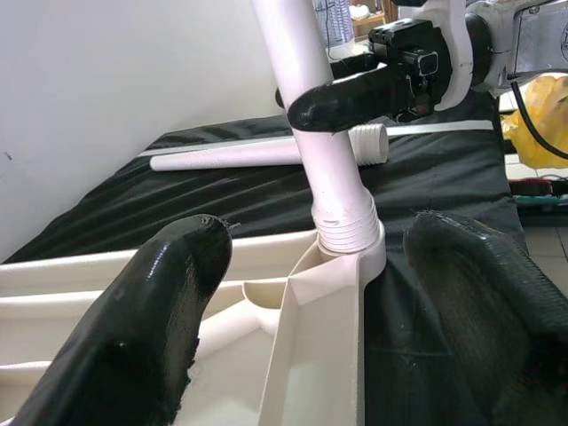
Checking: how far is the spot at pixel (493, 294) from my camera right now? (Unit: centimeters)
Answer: 6.6
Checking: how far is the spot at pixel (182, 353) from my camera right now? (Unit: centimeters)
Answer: 7.0
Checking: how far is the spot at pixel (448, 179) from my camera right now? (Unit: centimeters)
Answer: 42.4
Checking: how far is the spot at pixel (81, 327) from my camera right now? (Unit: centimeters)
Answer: 6.0
